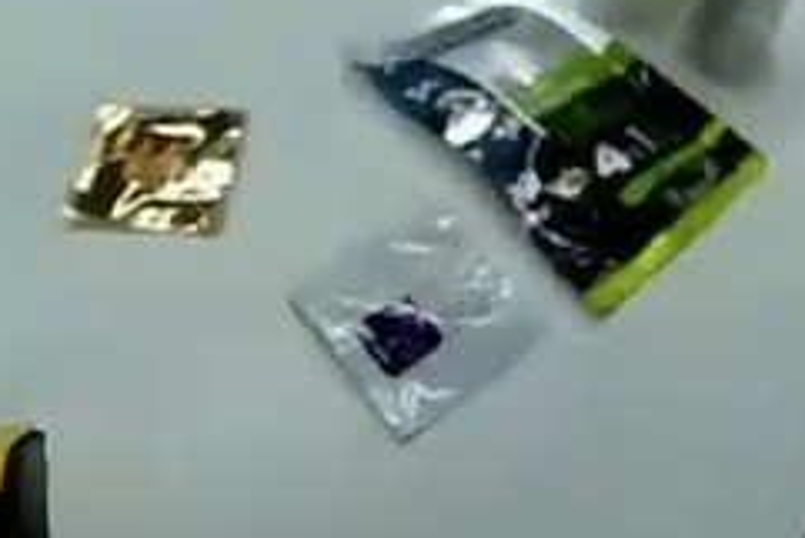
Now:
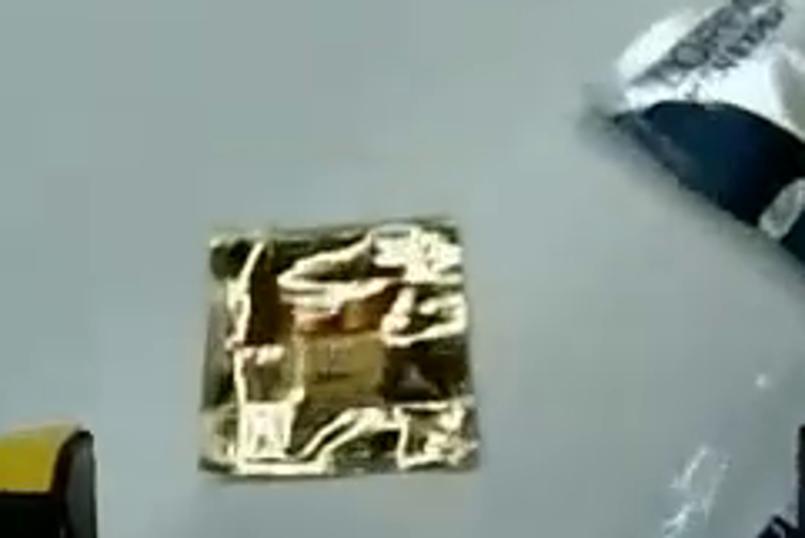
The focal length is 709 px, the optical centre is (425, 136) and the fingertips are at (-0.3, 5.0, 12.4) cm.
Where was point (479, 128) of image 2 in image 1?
[279, 67]
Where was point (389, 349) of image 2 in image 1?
[184, 170]
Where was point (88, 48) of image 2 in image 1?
[50, 3]
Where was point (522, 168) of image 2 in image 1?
[299, 90]
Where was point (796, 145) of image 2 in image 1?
[486, 94]
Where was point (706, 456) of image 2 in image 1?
[363, 254]
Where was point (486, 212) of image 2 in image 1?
[267, 110]
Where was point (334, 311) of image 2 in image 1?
[160, 145]
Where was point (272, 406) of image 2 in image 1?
[111, 190]
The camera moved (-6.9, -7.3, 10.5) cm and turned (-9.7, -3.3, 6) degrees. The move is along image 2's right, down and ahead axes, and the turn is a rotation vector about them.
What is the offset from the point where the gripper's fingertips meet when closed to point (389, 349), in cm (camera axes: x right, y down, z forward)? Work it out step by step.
Same point in image 1: (184, 170)
Lens distortion: small
Without the rotation = (184, 170) rotated by (9.7, 3.3, -6) degrees = (227, 73)
Disparity in y = 73 - 349 = -276 px
Pixels from centre = 73 - 136 = -63 px
Depth = (focal length × move down - pixels from centre × move ahead) / disparity = (709 × (-7.3) - (-63) × 10.5) / (-276) = (-5175.7 - (-661.5)) / (-276) = -4514.2 / (-276) = 16.4 cm
Right of the camera ≈ -0.9 cm
Down from the camera ≈ 5.1 cm
From the fingertips = (right, down, depth) - fingertips = (-0.9, 5.1, 16.4) - (-0.3, 5.0, 12.4) = (-0.6, 0.1, 4.0) cm
Would the fingertips close on that exact spot? no
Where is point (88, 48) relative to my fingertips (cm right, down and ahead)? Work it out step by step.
Same point in image 1: (50, 3)
Lens distortion: large, but it has little effect on this depth
Without the rotation = (50, 3) rotated by (9.7, 3.3, -6) degrees = (68, -81)
Disparity in y = -81 - 48 = -129 px
Pixels from centre = -81 - 136 = -217 px
Depth = (focal length × move down - pixels from centre × move ahead) / disparity = (709 × (-7.3) - (-217) × 10.5) / (-129) = (-5175.7 - (-2278.5)) / (-129) = -2897.2 / (-129) = 22.5 cm
Right of the camera ≈ -11.7 cm
Down from the camera ≈ -3.1 cm
From the fingertips = (right, down, depth) - fingertips = (-11.7, -3.1, 22.5) - (-0.3, 5.0, 12.4) = (-11.4, -8.1, 10.1) cm
Would the fingertips close on that exact spot? no
